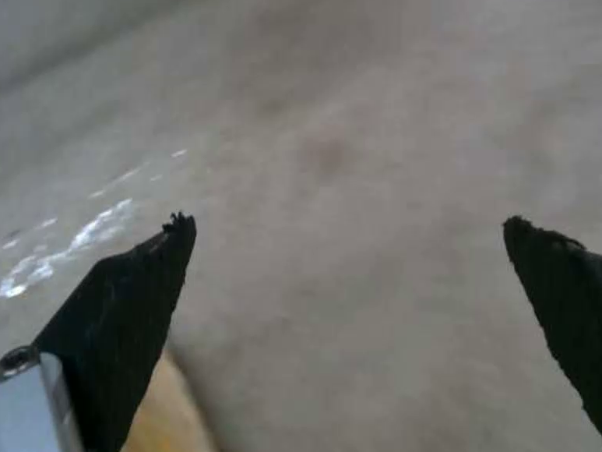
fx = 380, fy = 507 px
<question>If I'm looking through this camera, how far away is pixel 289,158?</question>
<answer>It's about 345 millimetres away.</answer>
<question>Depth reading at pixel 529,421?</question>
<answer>Depth: 251 millimetres.</answer>
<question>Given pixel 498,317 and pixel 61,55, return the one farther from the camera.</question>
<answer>It's pixel 61,55.</answer>
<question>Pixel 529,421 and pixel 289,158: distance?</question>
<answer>Around 242 millimetres, point to point.</answer>
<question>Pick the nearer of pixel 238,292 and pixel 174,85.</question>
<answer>Pixel 238,292, I think.</answer>
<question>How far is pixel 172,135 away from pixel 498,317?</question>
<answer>It comes to 307 millimetres.</answer>
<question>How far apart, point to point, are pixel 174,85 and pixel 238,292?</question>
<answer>Roughly 185 millimetres.</answer>
